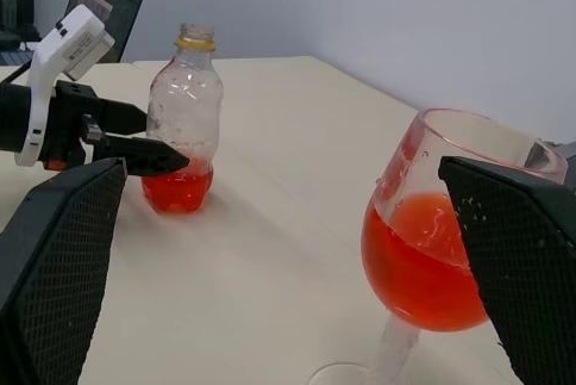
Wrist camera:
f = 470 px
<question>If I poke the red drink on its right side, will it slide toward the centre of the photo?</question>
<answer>no</answer>
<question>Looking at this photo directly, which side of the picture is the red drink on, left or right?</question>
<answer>left</answer>
